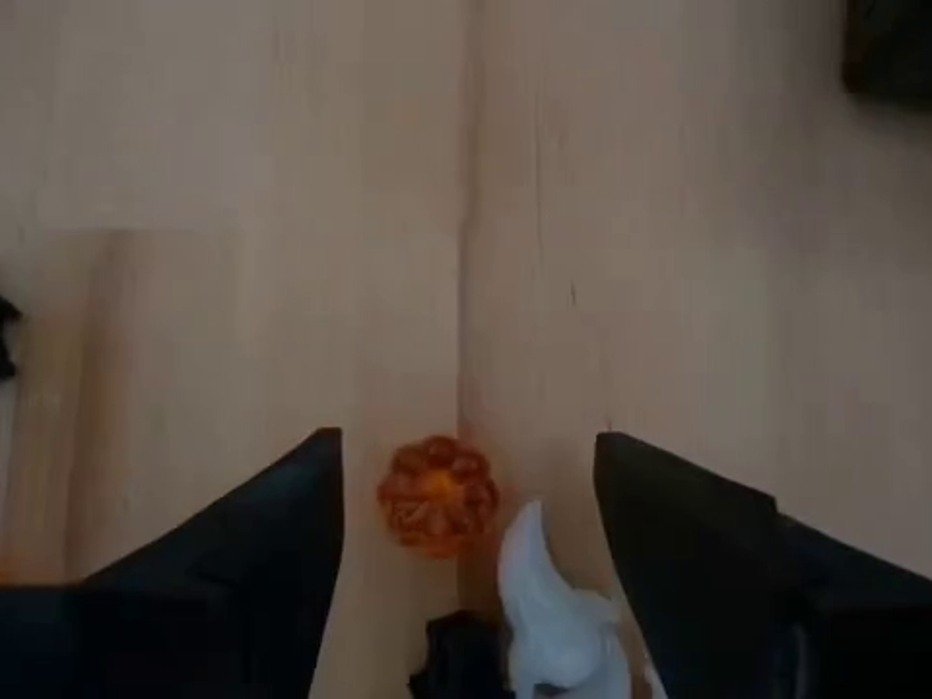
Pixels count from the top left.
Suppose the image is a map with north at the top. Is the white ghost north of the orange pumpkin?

No

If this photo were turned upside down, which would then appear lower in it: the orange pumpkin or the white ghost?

The orange pumpkin

